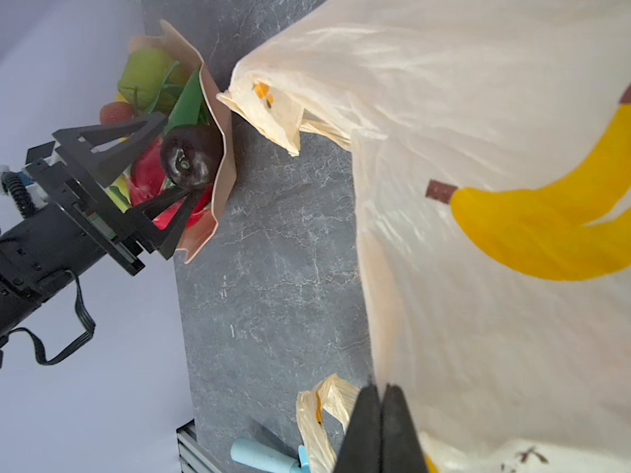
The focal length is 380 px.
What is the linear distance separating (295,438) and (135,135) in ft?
1.17

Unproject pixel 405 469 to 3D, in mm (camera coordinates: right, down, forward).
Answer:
(16, 38, 70)

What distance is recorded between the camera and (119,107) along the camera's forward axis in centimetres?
45.0

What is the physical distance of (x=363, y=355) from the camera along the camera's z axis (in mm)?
369

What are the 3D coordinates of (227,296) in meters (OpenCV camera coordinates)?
(-0.111, 0.071, 0.550)

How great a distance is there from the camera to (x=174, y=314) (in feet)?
2.40

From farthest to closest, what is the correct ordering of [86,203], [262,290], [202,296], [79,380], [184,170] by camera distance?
[79,380]
[202,296]
[262,290]
[184,170]
[86,203]

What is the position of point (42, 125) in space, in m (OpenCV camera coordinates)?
(-0.381, -0.154, 0.603)

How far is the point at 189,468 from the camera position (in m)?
0.76

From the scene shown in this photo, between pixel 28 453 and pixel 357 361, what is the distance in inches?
20.87

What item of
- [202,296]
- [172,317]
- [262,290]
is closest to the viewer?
[262,290]

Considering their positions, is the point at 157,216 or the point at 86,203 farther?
the point at 157,216

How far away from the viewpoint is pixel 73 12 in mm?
602

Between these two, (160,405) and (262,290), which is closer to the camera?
(262,290)

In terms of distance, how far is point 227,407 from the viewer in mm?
608

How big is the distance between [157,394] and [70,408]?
0.12 meters

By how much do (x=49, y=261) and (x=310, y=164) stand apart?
8.37 inches

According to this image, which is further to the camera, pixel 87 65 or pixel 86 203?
pixel 87 65

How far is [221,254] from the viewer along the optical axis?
0.54 m

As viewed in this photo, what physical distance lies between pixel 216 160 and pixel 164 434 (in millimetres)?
561

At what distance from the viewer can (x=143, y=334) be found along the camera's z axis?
707 millimetres

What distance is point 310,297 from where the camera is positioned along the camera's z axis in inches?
16.21

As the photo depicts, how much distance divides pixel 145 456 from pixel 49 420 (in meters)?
0.17
